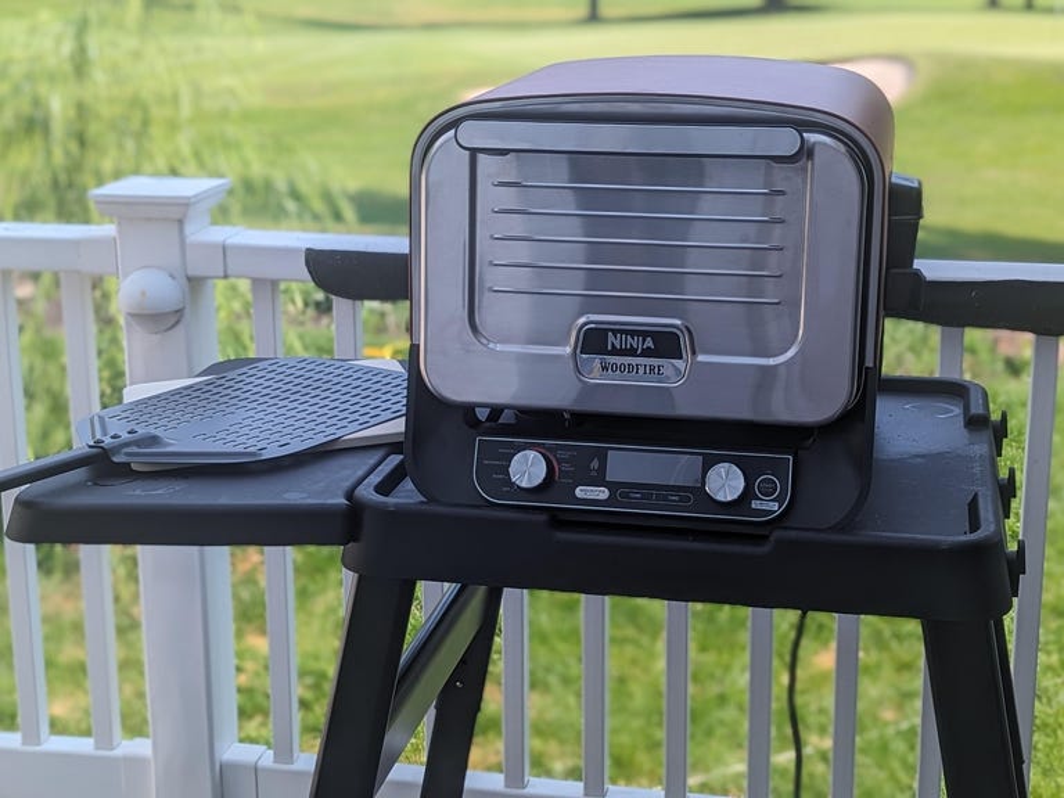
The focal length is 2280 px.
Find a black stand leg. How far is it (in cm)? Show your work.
Pixel: (460, 710)
Edges: (435, 795), (496, 588)
Apparent span = √((496 − 435)² + (795 − 588)²) = 216 px
Real span ≈ 25.9 cm
Depth = focal length × real span / apparent span = 2280 × 25.9 / 216 = 273.4 cm
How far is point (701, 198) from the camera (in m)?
1.923
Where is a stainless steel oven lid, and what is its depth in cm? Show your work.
Pixel: (649, 258)
Edges: (412, 250), (877, 266)
Apparent span = √((877 − 412)² + (266 − 250)²) = 465 px
Real span ≈ 39.8 cm
Depth = focal length × real span / apparent span = 2280 × 39.8 / 465 = 195.1 cm
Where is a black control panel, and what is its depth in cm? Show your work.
Pixel: (632, 477)
Edges: (474, 468), (790, 488)
Apparent span = √((790 − 474)² + (488 − 468)²) = 317 px
Real span ≈ 27.9 cm
Depth = focal length × real span / apparent span = 2280 × 27.9 / 317 = 200.7 cm
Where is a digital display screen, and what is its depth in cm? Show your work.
Pixel: (653, 467)
Edges: (606, 464), (701, 471)
Apparent span = √((701 − 606)² + (471 − 464)²) = 95 px
Real span ≈ 8.4 cm
Depth = focal length × real span / apparent span = 2280 × 8.4 / 95 = 201.6 cm
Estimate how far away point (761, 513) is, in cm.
198.1
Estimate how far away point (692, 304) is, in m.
1.944
